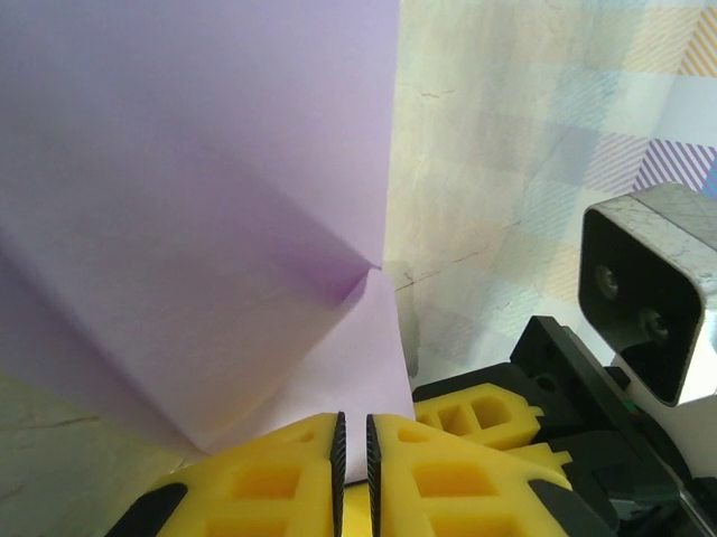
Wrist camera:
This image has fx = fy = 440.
what depth is pixel (259, 322) at
Use cm. Leave out the unit. -> 8.6
What depth does the camera see pixel (115, 314) at? Use cm. Leave out the unit. -> 6.1
Estimate the distance between the camera and pixel (112, 455). Use cm. Leave out the unit. -> 6.9
Is it more than 4 cm from the camera to pixel (324, 261)? Reply YES or NO. -> YES.
I need to know if pixel (148, 231) is closer than 3 cm to the camera. Reply YES or NO. -> NO.
